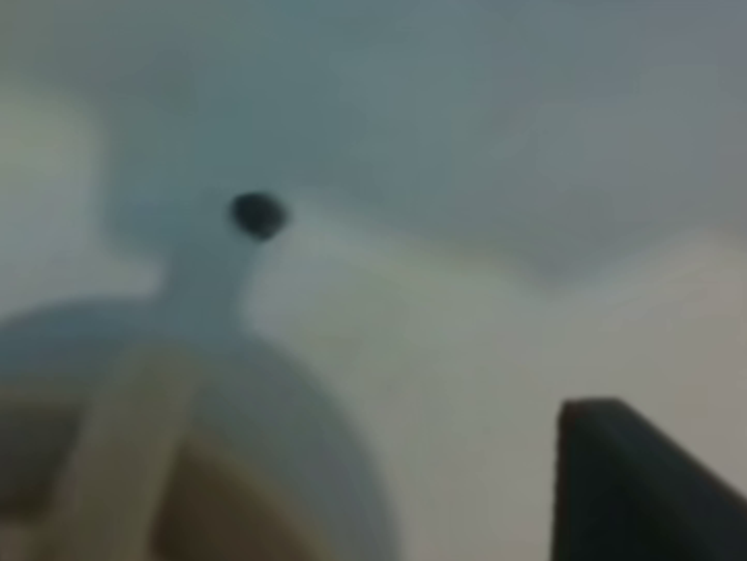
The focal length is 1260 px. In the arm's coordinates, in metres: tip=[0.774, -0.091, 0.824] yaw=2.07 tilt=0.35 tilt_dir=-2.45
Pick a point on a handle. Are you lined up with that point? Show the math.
Handle: at (118, 473)
Where the gripper would land: (247, 341)
Error right in the picture ≈ -0.017 m
Error up in the picture ≈ -0.015 m
Picture right, in the arm's axes = (cos(yaw), sin(yaw)) = (cos(2.07), sin(2.07)) = (-0.479, 0.878)
Picture up, in the arm's axes = (-sin(yaw), cos(yaw)) = (-0.878, -0.479)
Move = error right · picture right + error up · picture up = -0.017 · (-0.479, 0.878) + (-0.015) · (-0.878, -0.479) = (0.021, -0.008) m
Target = tip + move = (0.774, -0.091) + (0.021, -0.008) = (0.795, -0.099) m
Length of the move = √(0.021² + (-0.008)²) = 0.022 m
Lined up (within 0.02 m)? 0.022 ≥ 0.02, so no
